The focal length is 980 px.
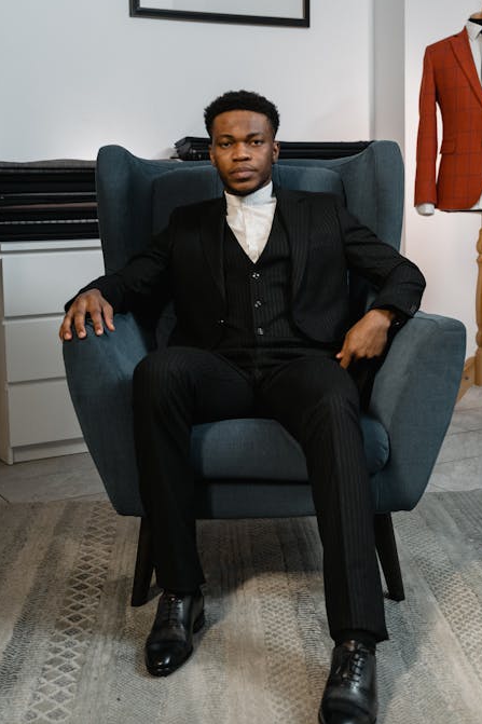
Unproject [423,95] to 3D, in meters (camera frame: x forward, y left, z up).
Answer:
(3.59, -0.68, 0.99)

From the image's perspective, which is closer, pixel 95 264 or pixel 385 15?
pixel 95 264

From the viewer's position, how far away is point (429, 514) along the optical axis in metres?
2.67

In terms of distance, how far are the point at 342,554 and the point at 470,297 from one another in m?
2.88

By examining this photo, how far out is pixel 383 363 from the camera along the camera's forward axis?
6.85 ft

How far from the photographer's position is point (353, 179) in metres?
2.46

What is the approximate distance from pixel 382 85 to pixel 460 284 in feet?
3.12

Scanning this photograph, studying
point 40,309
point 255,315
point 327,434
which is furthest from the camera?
point 40,309

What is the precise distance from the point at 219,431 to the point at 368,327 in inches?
14.7

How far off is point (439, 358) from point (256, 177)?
0.61 m

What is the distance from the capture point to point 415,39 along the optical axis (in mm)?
4067

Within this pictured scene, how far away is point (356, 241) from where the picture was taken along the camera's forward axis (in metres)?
2.24

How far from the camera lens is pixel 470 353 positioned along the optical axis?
14.4 ft

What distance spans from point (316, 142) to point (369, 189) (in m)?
1.39

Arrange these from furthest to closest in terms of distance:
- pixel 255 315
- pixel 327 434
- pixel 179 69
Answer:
1. pixel 179 69
2. pixel 255 315
3. pixel 327 434

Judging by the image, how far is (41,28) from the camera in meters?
3.49

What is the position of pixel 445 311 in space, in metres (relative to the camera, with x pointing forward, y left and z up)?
(4.38, -0.92, 0.23)

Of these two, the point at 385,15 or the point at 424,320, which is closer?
the point at 424,320

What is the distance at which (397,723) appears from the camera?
1.68 metres

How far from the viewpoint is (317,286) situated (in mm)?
2214

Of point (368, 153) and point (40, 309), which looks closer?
point (368, 153)

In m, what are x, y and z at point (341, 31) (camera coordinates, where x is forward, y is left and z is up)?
(4.13, -0.43, 1.42)

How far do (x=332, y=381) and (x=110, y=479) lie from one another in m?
0.49
